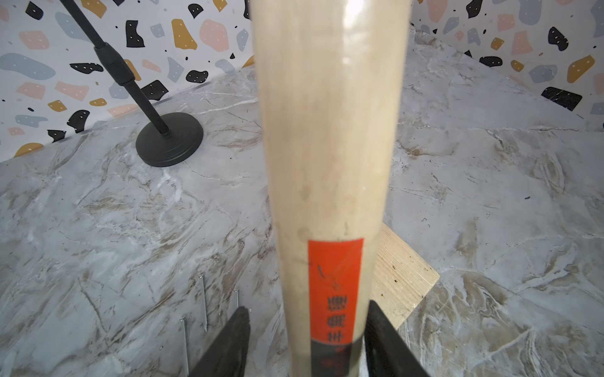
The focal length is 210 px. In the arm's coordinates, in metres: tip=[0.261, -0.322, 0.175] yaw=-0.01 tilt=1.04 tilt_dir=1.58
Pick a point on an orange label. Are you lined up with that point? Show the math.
Orange label: at (335, 287)
Where the gripper would land if lowered straight down: (298, 316)
Gap right in the image ≈ 0.013 m
Gap up in the image ≈ 0.003 m
Image right, in the arm's axes = (cos(yaw), sin(yaw)) = (cos(-0.01), sin(-0.01)) = (1.000, -0.010)
Image up, in the arm's axes = (-sin(yaw), cos(yaw)) = (0.010, 1.000)
Move = gap right * image right + gap up * image up = 0.013 * (1.000, -0.010) + 0.003 * (0.010, 1.000) = (0.013, 0.003) m
Target = tip + move = (0.261, -0.322) + (0.013, 0.003) = (0.274, -0.319) m
Length of the move = sqrt(0.013^2 + 0.003^2) = 0.013 m
Lined up (within 0.02 m)? 0.013 < 0.02, so yes
